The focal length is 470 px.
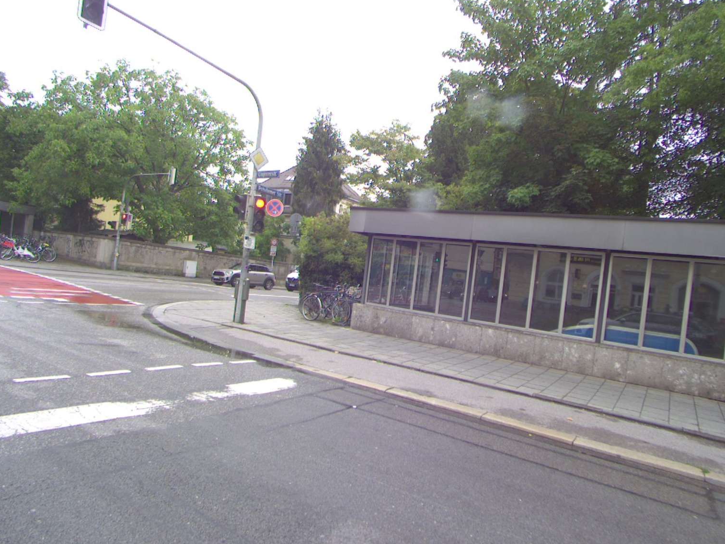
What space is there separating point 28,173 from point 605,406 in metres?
33.7

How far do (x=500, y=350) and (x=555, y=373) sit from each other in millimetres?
1360

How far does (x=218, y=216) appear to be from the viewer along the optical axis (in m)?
33.6

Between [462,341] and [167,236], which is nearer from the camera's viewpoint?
[462,341]

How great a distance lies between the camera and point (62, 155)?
25.1 m

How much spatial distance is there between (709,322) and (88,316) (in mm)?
14634

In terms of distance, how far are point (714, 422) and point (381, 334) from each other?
711cm

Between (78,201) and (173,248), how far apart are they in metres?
6.35

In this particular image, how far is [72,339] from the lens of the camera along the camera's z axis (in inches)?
305

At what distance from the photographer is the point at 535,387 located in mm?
7613

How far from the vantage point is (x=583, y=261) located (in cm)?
1267

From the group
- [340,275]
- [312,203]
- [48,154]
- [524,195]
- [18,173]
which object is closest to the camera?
[524,195]

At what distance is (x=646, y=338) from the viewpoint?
8891mm

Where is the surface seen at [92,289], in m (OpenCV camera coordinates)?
(-9.00, 0.56, 16.36)

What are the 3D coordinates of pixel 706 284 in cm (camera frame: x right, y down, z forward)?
(860, 31, 1134)

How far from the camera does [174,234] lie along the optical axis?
1261 inches

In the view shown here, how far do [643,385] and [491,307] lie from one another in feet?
19.8

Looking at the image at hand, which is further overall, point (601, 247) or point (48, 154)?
point (48, 154)

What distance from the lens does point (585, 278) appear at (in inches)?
510

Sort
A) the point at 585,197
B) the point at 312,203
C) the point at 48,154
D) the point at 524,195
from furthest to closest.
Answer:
1. the point at 312,203
2. the point at 48,154
3. the point at 524,195
4. the point at 585,197

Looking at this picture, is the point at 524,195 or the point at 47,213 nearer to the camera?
the point at 524,195

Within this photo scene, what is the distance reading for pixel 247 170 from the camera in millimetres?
34651

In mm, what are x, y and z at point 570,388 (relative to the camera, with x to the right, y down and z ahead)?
(3554, 1921, 7817)
